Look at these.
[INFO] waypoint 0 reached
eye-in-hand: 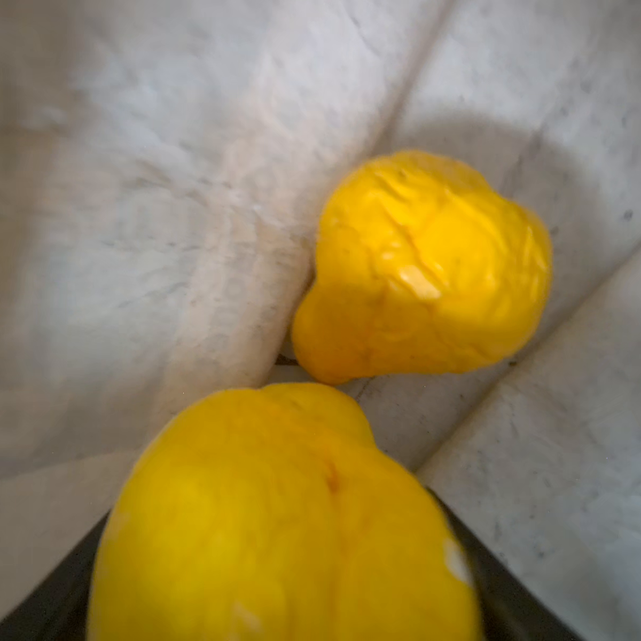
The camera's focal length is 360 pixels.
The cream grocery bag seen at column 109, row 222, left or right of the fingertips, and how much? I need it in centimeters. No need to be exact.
Around 4 centimeters to the left.
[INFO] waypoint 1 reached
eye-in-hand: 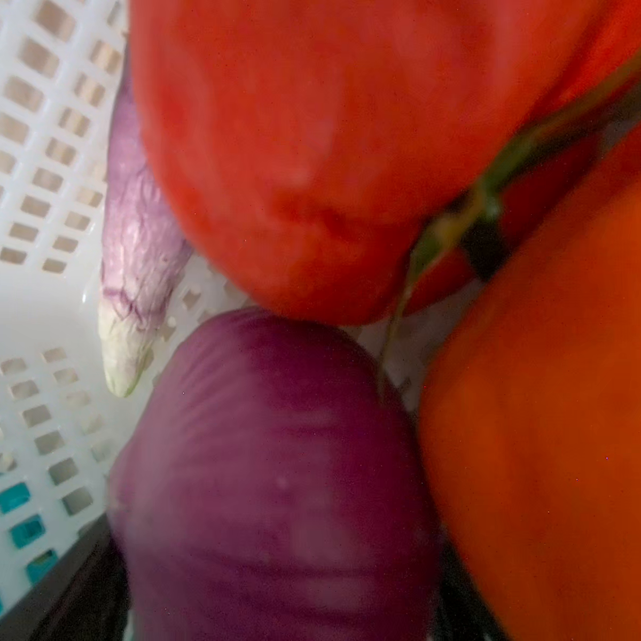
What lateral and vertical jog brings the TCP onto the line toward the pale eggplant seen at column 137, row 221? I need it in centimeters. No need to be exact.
Correction is 4 centimeters to the left and 6 centimeters up.
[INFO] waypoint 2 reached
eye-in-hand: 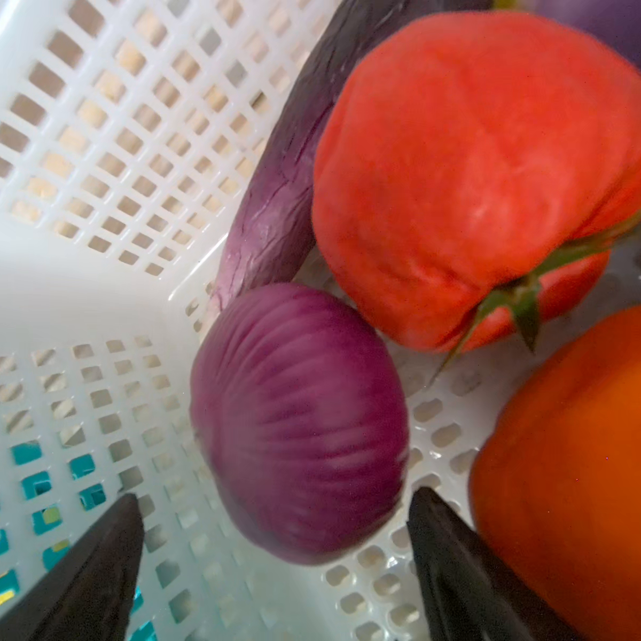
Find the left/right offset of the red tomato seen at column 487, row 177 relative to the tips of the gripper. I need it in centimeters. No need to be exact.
4 centimeters to the right.
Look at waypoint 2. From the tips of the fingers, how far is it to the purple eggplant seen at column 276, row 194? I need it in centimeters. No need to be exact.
Roughly 9 centimeters.
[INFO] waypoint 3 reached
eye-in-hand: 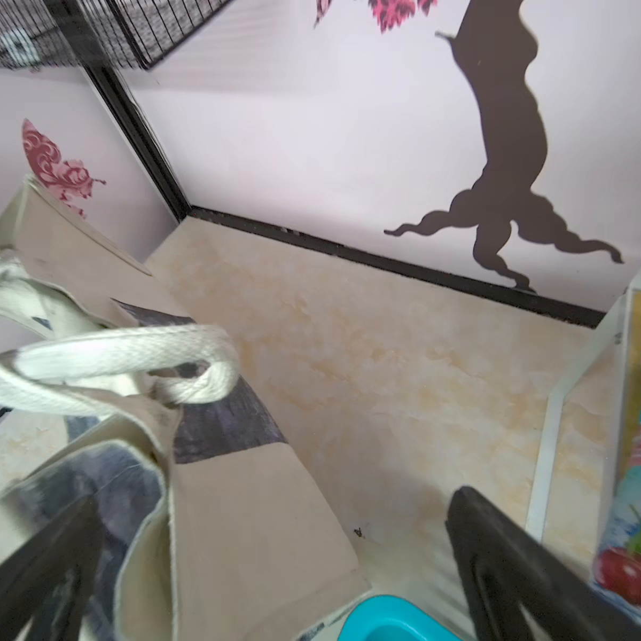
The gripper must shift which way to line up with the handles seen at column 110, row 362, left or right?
Looks like left.
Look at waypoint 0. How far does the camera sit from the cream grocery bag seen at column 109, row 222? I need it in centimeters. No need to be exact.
Approximately 8 centimeters.
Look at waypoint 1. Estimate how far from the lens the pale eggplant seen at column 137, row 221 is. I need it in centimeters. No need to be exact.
Depth: 11 centimeters.
